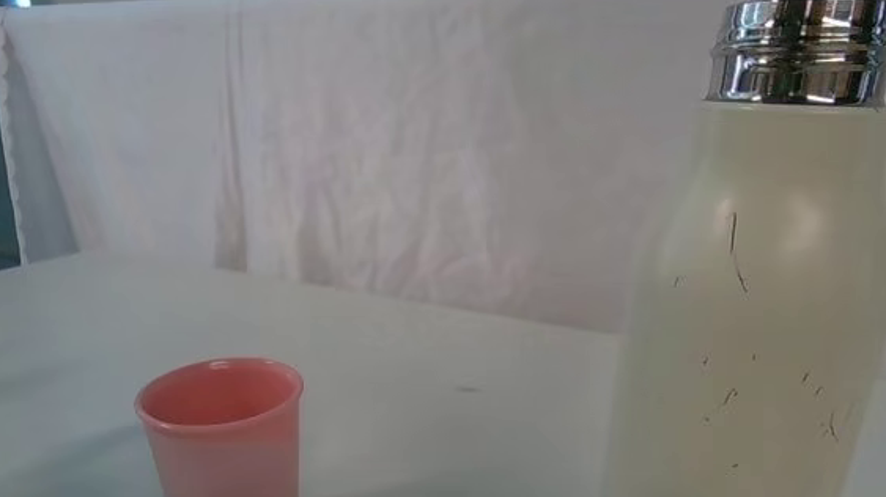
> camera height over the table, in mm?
around 201 millimetres
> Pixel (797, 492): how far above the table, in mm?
around 110 millimetres
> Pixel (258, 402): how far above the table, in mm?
around 65 millimetres
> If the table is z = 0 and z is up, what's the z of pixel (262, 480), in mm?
around 52 millimetres
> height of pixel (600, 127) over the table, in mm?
around 182 millimetres
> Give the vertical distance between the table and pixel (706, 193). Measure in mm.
around 182 millimetres
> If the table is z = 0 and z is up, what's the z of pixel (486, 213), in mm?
around 92 millimetres
